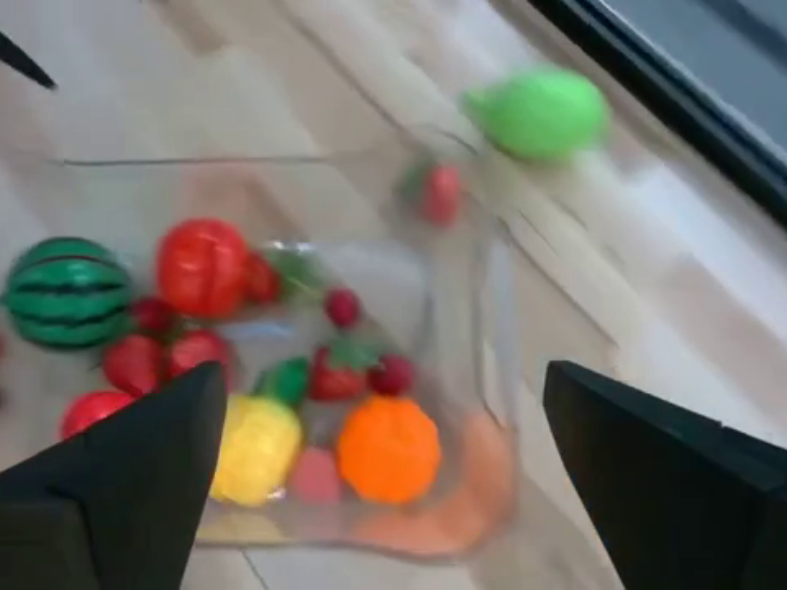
[request] Which way would a fan aimed from the striped dark green watermelon at (x=66, y=297) at the red tomato at (x=200, y=259) push the air, right or left as seen by the camera?
[reply] right
[request] If the camera were rotated 180 degrees about its viewing axis, would the red tomato at (x=200, y=259) appear to the right of the gripper?
[reply] yes
